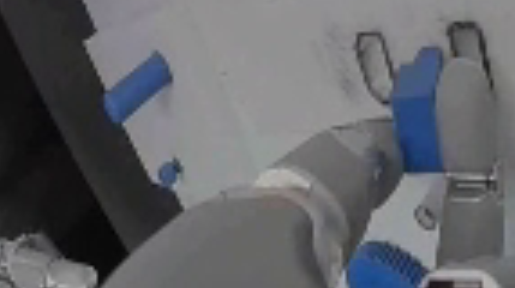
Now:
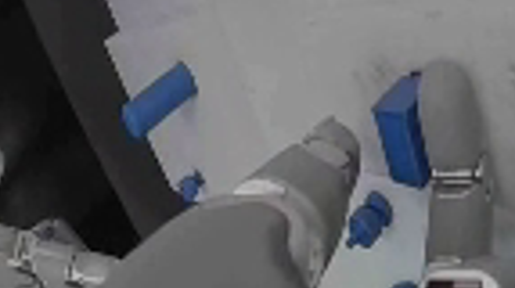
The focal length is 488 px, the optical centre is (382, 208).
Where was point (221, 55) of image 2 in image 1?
[193, 42]
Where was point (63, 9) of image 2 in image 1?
[42, 13]
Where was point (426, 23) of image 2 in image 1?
out of view
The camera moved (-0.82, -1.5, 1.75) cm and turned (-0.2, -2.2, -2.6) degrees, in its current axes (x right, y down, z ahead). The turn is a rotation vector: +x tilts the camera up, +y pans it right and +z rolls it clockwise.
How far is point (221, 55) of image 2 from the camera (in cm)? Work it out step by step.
Same point in image 1: (193, 42)
Lens distortion: too large to triangulate
Depth by eye: about 20.7 cm
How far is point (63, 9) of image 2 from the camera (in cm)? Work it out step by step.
Same point in image 1: (42, 13)
Lens distortion: too large to triangulate
Depth by eye: about 37.9 cm
